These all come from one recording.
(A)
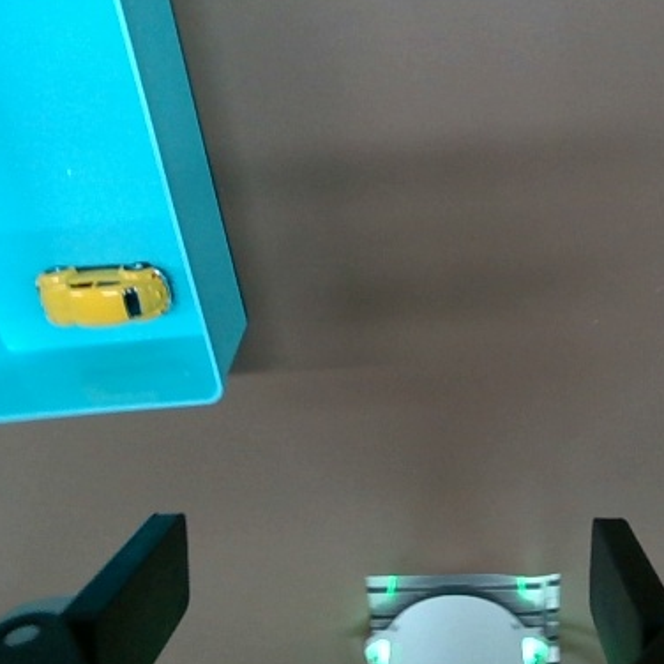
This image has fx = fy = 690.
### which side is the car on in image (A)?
Left

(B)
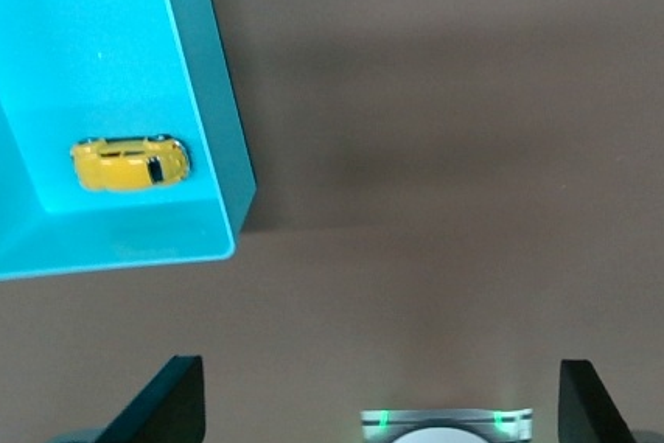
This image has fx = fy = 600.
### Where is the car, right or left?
Left

